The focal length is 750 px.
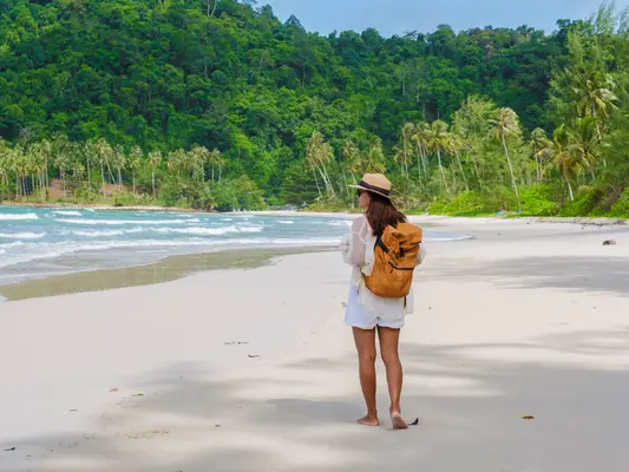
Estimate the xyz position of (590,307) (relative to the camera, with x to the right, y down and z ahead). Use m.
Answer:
(3.22, 0.83, 8.75)

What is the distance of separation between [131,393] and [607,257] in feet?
43.2

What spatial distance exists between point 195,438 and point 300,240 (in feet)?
93.5

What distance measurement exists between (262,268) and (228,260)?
3.45 m

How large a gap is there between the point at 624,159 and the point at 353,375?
36.4 meters

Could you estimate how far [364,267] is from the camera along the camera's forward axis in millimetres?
4341

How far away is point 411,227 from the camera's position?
4357 millimetres

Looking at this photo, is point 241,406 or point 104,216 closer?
point 241,406

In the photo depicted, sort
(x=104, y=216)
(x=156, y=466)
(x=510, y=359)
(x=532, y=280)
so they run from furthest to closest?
1. (x=104, y=216)
2. (x=532, y=280)
3. (x=510, y=359)
4. (x=156, y=466)

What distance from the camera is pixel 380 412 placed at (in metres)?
4.73

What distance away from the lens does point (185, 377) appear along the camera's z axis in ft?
19.4

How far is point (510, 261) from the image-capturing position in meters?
16.4

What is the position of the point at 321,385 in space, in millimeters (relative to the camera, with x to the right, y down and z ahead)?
(52, 1094, 5496)

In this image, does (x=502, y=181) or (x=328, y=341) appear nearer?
(x=328, y=341)

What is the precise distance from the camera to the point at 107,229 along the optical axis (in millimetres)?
42379

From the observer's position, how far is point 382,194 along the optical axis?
4.43 m

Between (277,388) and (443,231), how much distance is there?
121 feet

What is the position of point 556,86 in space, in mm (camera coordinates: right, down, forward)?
(25609, -15802, 79435)

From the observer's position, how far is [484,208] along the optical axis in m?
67.7

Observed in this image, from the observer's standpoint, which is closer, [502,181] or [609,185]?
[609,185]

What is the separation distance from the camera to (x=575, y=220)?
140ft

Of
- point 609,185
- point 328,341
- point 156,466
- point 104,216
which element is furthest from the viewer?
point 104,216

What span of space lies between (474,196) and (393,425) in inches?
2694
